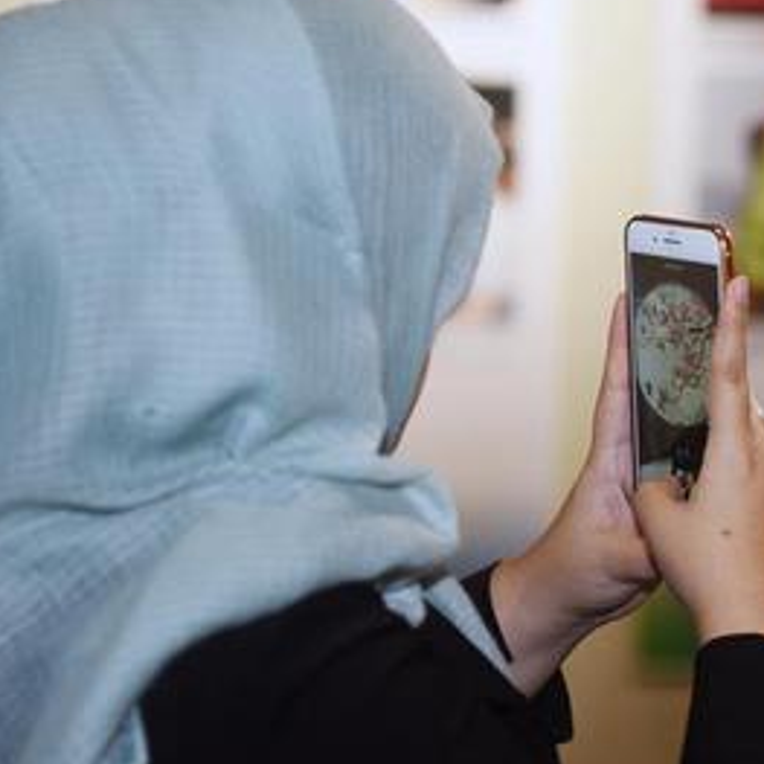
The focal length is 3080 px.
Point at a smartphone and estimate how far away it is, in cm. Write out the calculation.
Location: (672, 341)
Edges: (678, 219), (684, 495)
Apparent size = sqrt((684 - 678)**2 + (495 - 219)**2) = 276 px
True size ~ 14.5 cm
Distance from the camera = focal length * true size / apparent size = 3080 * 14.5 / 276 = 161.8 cm
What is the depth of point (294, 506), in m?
1.424
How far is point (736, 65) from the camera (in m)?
3.331
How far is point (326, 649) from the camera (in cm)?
139.6
